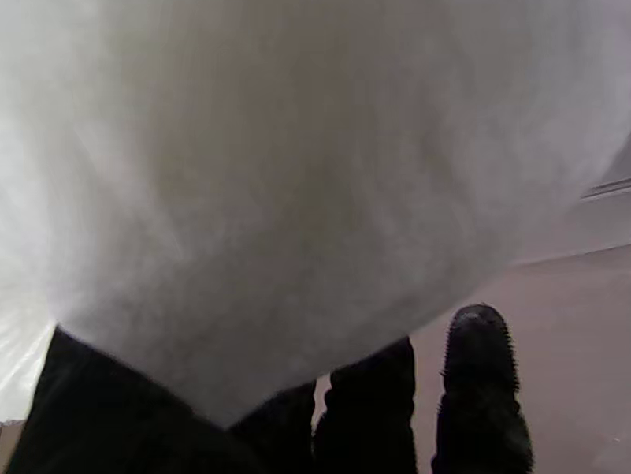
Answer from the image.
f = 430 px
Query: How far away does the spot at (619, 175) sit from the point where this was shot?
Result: 41.6 centimetres
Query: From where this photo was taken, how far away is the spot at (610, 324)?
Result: 38.6 centimetres
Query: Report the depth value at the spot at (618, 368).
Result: 37.4 centimetres
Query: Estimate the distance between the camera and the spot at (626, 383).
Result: 36.9 centimetres
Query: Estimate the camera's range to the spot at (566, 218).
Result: 41.8 centimetres
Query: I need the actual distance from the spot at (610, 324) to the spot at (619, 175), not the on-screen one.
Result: 13.2 centimetres
